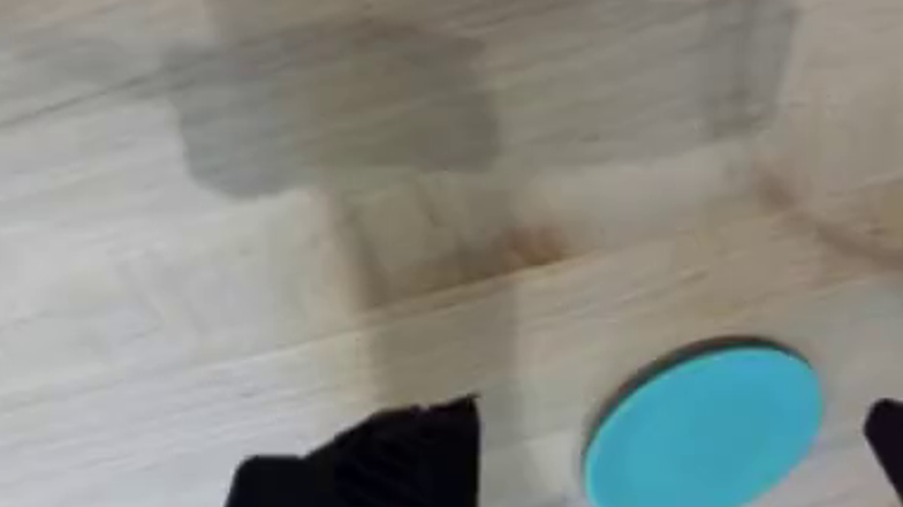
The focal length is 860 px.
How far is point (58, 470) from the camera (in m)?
0.324
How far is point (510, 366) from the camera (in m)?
0.347
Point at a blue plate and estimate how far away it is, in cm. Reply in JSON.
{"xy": [705, 434], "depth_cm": 39.7}
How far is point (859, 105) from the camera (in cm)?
30.4
